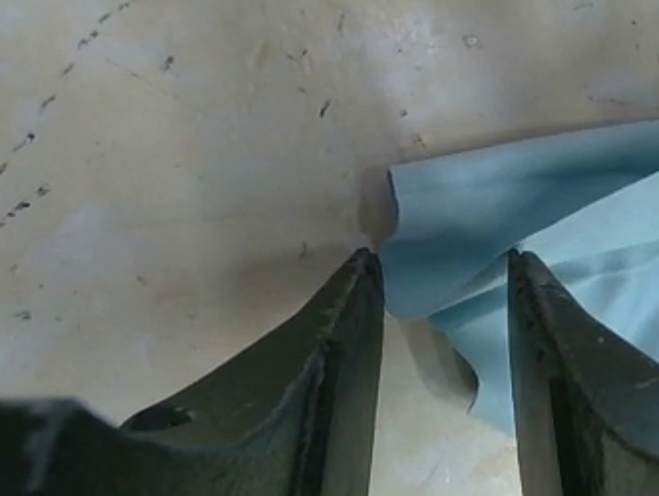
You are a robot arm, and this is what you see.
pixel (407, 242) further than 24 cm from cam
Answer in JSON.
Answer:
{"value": false}
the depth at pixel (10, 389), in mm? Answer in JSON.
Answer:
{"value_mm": 142}
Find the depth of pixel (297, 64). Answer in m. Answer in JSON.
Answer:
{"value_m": 0.142}
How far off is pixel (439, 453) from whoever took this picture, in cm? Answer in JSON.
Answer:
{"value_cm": 16.9}
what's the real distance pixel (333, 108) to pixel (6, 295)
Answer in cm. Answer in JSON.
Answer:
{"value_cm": 6.4}
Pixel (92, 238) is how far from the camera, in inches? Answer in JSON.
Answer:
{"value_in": 5.5}
